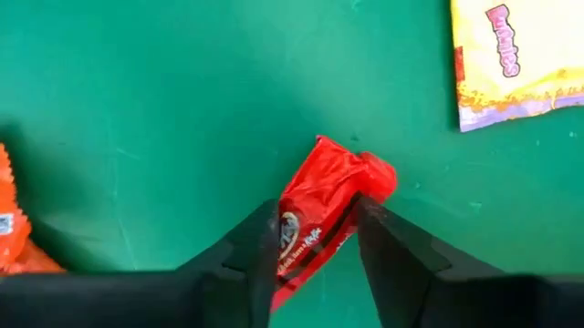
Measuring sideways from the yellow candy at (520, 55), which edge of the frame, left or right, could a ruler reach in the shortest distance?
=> right
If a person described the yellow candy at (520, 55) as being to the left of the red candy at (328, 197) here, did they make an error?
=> yes
